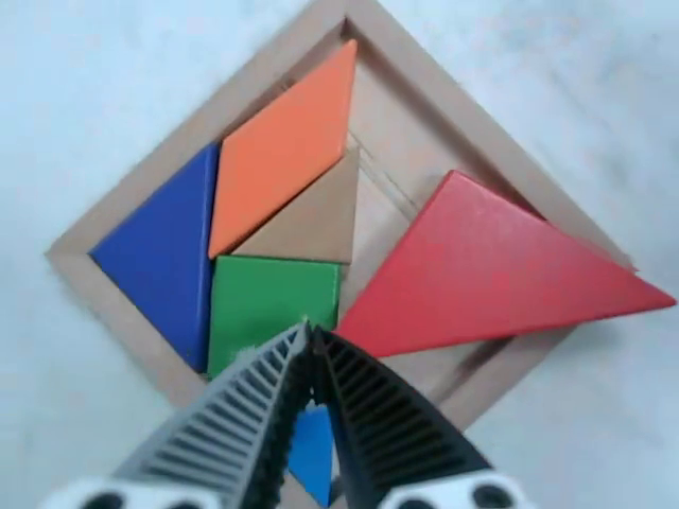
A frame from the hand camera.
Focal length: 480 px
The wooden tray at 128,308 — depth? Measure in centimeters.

Looks like 13.5 cm.

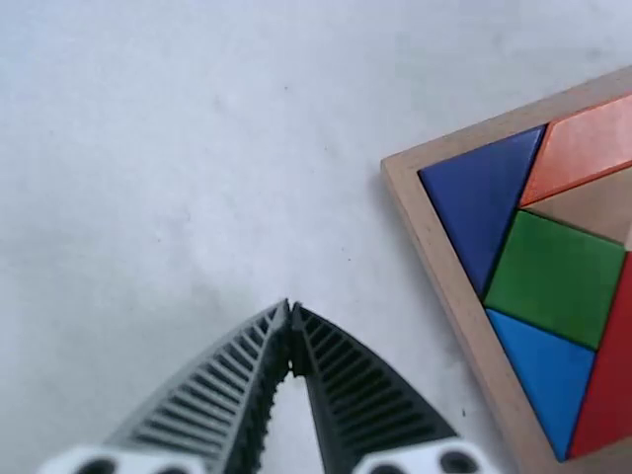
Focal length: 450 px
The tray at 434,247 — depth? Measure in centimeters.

Looks like 14.8 cm.

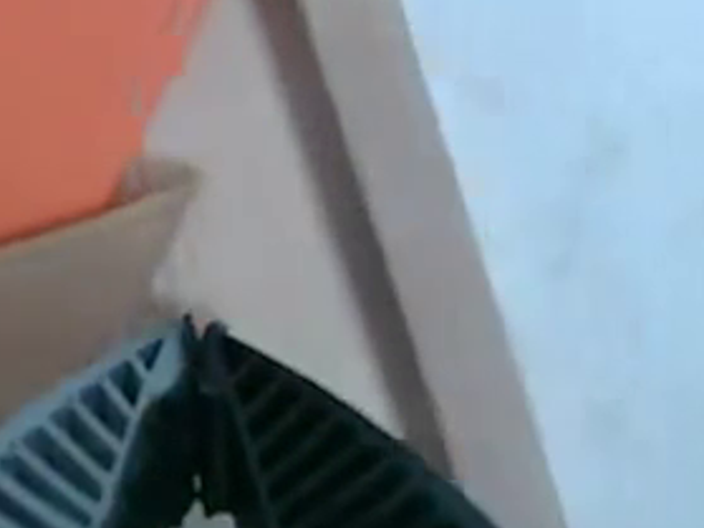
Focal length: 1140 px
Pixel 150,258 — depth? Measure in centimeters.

Looks like 13.0 cm.

